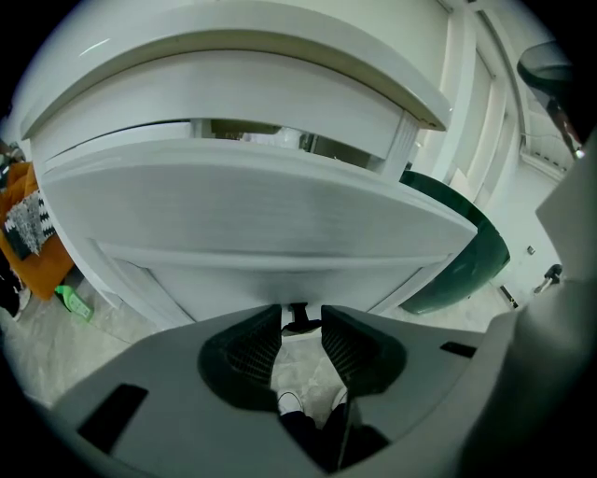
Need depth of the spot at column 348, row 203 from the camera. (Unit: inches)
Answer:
2.5 inches
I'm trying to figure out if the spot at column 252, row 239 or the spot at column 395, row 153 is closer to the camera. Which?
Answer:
the spot at column 252, row 239
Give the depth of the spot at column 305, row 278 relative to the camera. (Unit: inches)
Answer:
3.5 inches
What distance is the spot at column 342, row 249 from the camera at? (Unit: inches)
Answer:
3.1 inches
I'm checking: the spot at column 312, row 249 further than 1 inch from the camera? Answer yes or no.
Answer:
yes
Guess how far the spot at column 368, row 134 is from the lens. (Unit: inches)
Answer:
6.6 inches
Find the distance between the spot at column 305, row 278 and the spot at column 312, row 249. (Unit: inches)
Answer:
0.9 inches
